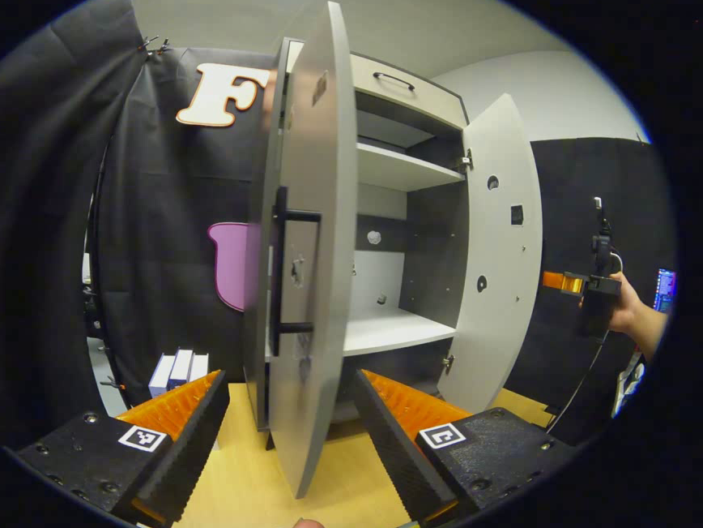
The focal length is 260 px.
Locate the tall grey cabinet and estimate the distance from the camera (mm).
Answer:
(403, 208), 824 mm

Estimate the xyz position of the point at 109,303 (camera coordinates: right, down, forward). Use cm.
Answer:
(-61.9, 12.7, 45.0)

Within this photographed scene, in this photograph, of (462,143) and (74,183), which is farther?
(462,143)

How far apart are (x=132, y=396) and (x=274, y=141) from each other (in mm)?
898

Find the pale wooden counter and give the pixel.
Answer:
(250, 483)

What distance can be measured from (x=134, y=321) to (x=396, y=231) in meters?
0.84

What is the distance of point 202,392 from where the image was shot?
0.343ft

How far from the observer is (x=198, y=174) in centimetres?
57.0

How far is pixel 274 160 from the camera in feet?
1.16

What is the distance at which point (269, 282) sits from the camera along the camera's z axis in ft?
1.19

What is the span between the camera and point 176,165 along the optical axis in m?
0.54

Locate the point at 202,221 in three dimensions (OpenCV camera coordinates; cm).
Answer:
(-38.6, -13.1, 59.2)

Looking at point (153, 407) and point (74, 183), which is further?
point (74, 183)

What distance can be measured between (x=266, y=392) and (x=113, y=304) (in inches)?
19.42

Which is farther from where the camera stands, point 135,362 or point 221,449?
point 135,362

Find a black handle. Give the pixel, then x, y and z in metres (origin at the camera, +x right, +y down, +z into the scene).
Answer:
(395,81), at (0.141, -0.482, 0.469)

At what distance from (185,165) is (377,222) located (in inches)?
23.24

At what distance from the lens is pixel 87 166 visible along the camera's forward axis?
13.21 inches

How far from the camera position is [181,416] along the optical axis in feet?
0.26

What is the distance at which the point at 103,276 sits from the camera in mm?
437
